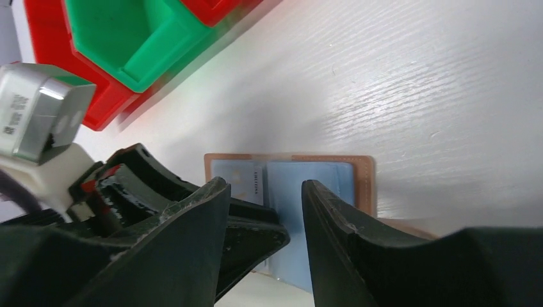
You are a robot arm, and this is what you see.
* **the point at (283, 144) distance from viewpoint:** 21.5 centimetres
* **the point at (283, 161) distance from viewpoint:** 21.6 centimetres
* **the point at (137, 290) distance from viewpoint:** 5.4 centimetres
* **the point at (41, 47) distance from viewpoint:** 33.6 centimetres
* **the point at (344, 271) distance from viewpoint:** 6.9 centimetres
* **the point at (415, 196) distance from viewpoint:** 16.0 centimetres
